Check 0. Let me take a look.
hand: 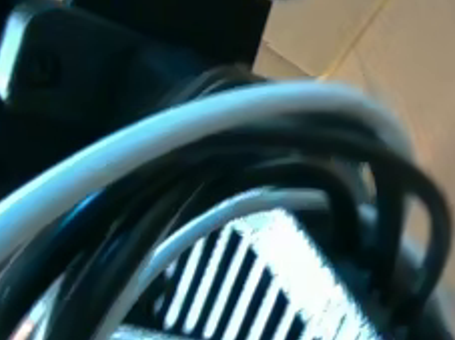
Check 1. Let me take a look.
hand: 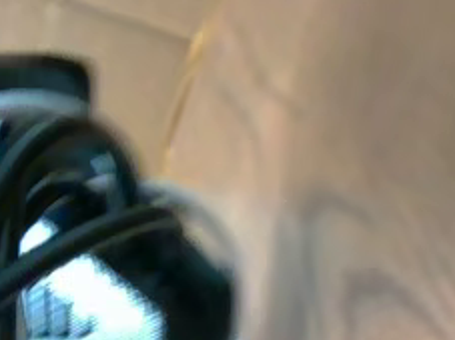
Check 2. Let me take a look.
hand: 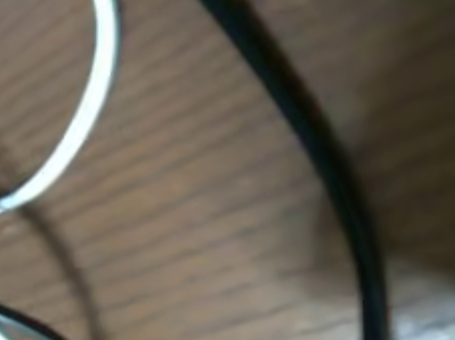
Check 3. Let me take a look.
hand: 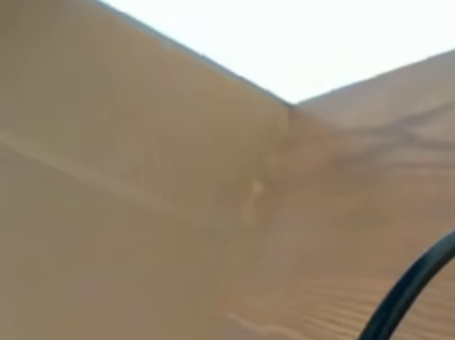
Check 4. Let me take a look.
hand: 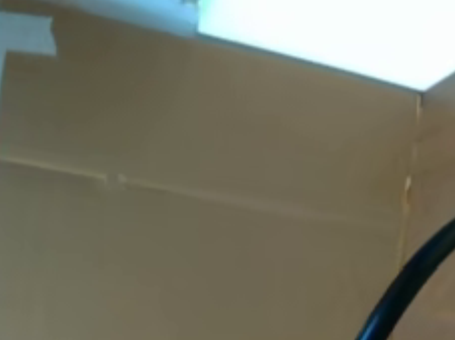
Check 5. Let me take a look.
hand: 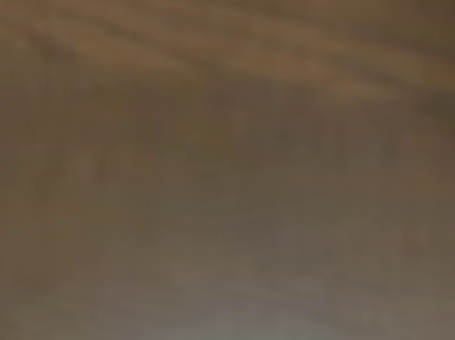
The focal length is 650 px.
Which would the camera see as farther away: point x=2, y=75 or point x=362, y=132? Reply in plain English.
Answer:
The more distant is point x=2, y=75.
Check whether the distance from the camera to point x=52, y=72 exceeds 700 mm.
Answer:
Nope
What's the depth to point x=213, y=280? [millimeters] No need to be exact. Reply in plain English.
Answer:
It's about 306 mm away.
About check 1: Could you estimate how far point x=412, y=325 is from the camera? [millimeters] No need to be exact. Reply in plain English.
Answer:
I'd estimate 263 mm.
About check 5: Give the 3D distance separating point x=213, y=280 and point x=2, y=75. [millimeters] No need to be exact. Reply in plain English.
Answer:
Estimated: 155 mm.
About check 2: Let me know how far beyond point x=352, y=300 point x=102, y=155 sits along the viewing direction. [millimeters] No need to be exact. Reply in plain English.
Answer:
24 mm, approximately.
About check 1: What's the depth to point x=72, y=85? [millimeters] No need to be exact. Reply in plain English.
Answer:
That's 170 mm.
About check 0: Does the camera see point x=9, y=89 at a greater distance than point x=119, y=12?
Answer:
Nope
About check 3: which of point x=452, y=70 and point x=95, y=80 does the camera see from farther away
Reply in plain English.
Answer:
That would be point x=95, y=80.
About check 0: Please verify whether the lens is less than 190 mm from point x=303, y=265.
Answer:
Yep
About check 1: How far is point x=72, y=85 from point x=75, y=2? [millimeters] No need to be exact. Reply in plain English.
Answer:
709 mm
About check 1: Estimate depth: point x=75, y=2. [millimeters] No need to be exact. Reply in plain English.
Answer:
The camera is 841 mm from point x=75, y=2.
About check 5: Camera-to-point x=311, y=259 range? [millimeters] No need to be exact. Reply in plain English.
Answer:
Estimated at 294 mm.
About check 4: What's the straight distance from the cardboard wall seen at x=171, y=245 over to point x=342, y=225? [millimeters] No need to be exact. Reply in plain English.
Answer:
Looks like 242 mm.
